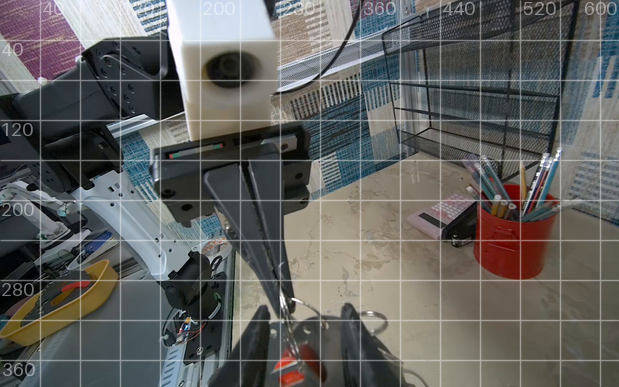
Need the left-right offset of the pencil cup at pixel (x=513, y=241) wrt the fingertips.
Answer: 0.310 m to the right.
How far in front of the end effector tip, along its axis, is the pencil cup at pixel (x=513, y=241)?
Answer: 0.191 m.
